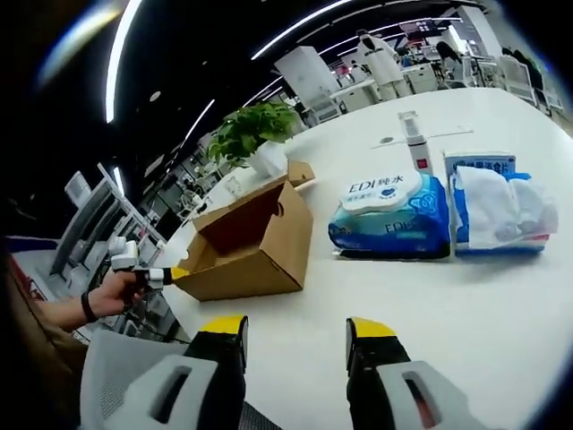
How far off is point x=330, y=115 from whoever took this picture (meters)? ~2.789 meters.
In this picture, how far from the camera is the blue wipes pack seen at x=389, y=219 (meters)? ~0.179 meters.
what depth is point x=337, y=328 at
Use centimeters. ~18.3 centimeters.
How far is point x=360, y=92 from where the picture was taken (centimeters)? ~227.9 centimeters.
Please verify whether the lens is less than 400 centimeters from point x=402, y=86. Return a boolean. True
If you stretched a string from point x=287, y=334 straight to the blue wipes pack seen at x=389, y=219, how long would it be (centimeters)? ~17.9 centimeters.
